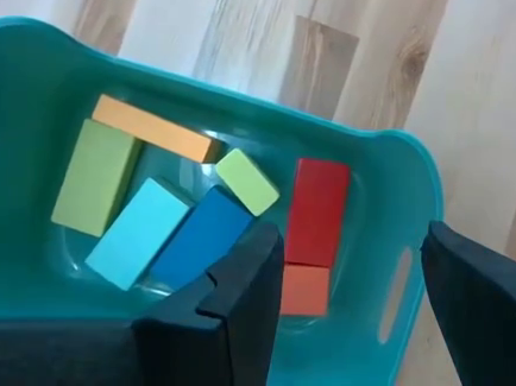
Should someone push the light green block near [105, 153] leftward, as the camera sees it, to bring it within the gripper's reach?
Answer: no
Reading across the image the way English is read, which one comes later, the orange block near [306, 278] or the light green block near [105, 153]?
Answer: the orange block
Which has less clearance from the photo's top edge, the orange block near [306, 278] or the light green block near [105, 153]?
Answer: the light green block
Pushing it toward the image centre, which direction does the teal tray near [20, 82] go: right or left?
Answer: right
